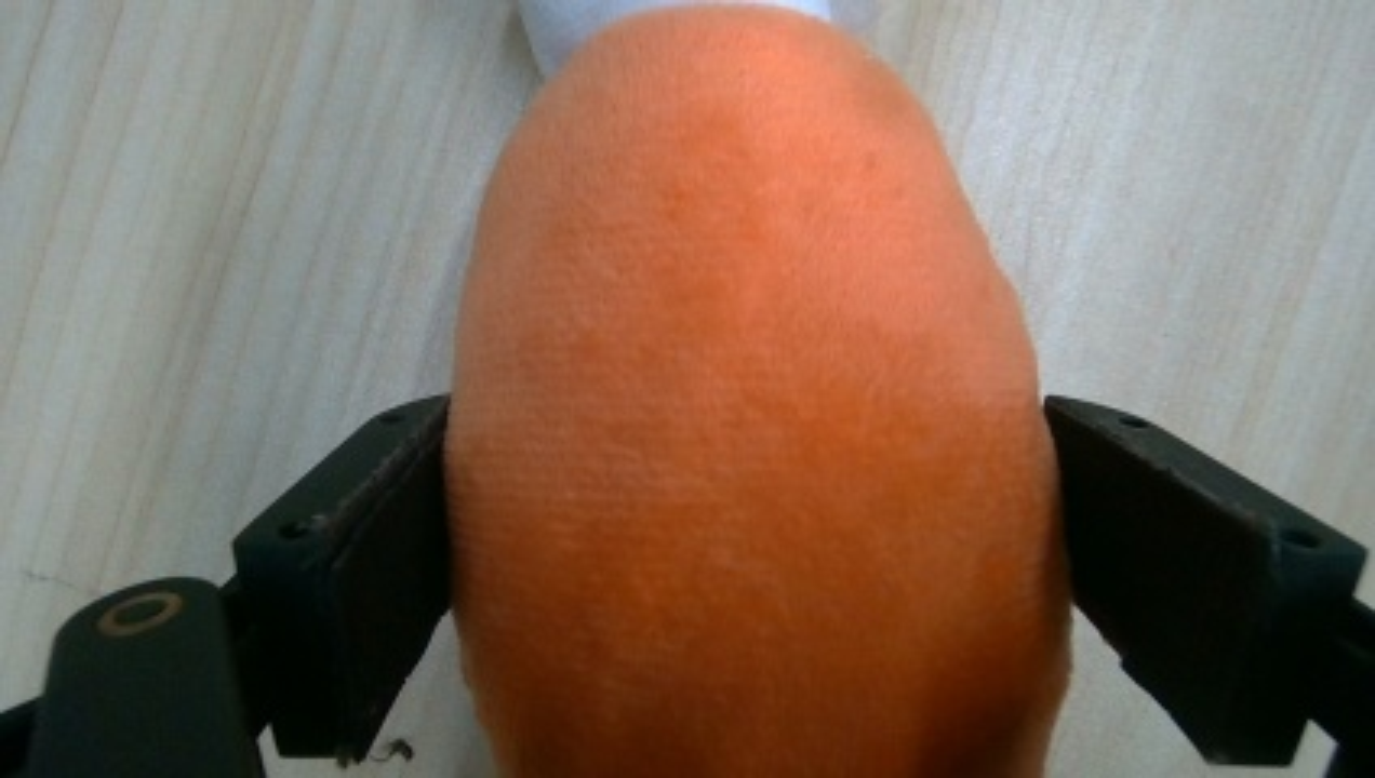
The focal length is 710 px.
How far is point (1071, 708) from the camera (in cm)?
11.7
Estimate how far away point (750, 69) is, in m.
0.065
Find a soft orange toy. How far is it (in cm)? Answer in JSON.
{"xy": [760, 588], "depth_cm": 5.9}
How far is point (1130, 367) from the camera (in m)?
0.115
